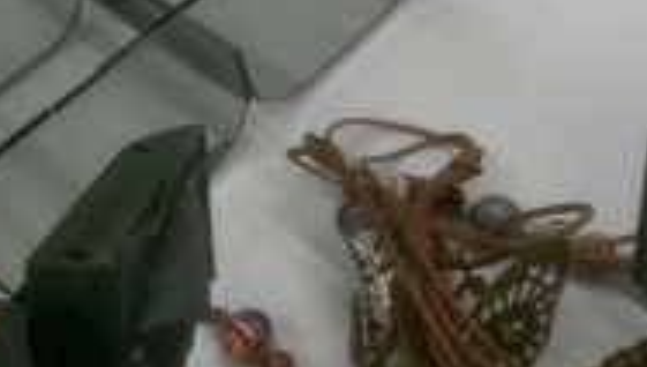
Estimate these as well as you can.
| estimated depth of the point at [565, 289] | 13.9 cm |
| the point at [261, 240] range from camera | 15.3 cm |
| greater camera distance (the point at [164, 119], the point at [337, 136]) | The point at [337, 136] |
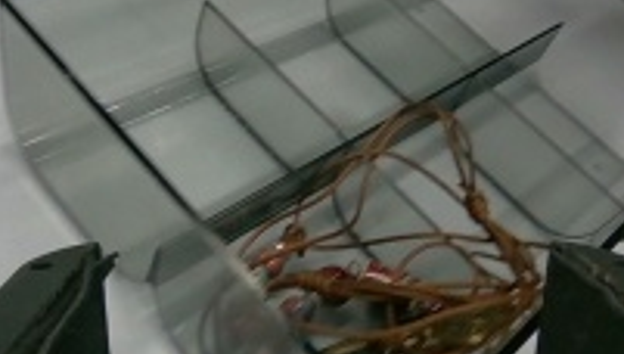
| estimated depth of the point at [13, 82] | 15.2 cm |
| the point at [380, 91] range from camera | 23.4 cm |
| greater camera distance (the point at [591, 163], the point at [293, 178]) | The point at [591, 163] |
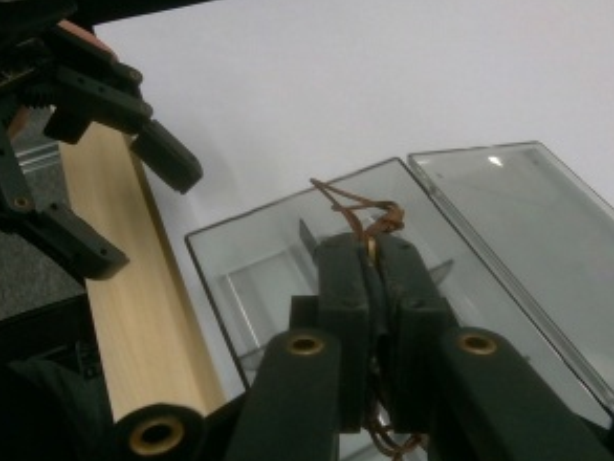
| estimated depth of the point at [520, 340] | 20.5 cm |
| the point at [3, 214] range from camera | 18.6 cm |
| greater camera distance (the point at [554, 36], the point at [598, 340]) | The point at [554, 36] |
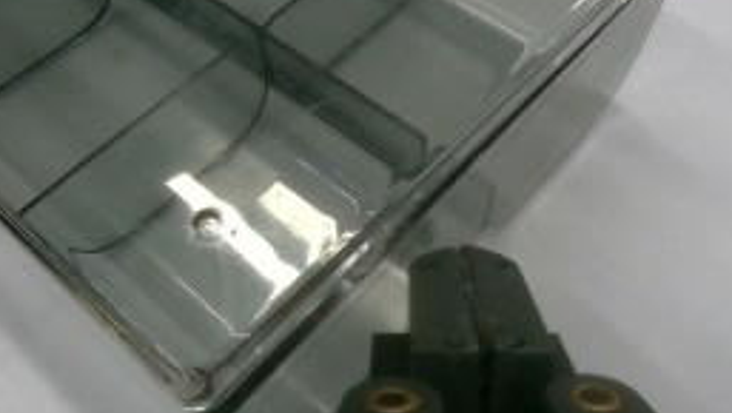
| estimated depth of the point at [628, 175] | 14.0 cm |
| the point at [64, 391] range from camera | 12.1 cm |
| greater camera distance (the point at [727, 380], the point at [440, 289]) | The point at [727, 380] |
